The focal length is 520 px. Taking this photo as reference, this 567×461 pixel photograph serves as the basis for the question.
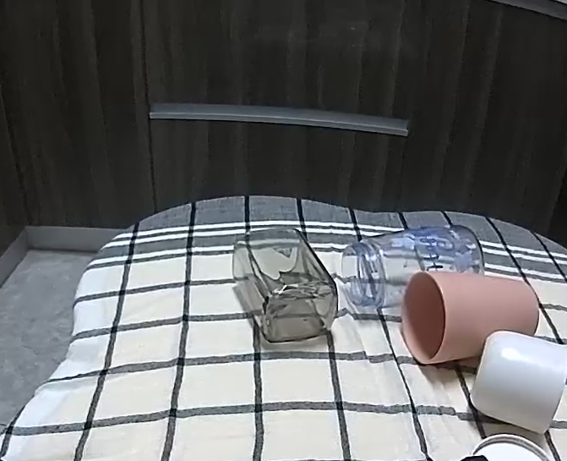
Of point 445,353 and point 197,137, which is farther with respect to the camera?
point 197,137

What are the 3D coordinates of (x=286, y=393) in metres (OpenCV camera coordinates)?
(0.003, 0.119, 0.369)

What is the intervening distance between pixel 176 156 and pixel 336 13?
1.646 feet

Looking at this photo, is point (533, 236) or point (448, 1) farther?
point (448, 1)

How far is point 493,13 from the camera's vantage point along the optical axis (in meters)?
0.994

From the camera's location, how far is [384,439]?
33.7 cm

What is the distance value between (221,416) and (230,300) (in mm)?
136

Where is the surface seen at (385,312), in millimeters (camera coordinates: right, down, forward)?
(93, 72, 461)

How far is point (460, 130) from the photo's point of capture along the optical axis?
1.135 metres

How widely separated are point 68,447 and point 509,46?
1.118 m

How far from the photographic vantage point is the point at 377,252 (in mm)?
437

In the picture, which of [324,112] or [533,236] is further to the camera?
[324,112]

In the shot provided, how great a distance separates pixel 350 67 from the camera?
1090 mm

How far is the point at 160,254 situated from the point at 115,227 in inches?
33.85

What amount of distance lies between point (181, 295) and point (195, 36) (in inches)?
30.90

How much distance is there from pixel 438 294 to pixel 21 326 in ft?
3.385

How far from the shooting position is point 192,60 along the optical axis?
109.9cm

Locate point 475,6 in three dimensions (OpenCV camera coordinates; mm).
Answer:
(415, -491, 991)

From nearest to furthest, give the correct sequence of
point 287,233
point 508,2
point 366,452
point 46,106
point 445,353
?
point 366,452, point 445,353, point 287,233, point 508,2, point 46,106

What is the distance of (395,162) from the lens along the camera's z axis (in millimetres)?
1187

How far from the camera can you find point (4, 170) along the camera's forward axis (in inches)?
46.54

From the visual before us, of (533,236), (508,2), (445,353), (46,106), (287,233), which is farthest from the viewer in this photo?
(46,106)

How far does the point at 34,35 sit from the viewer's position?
1.067 m
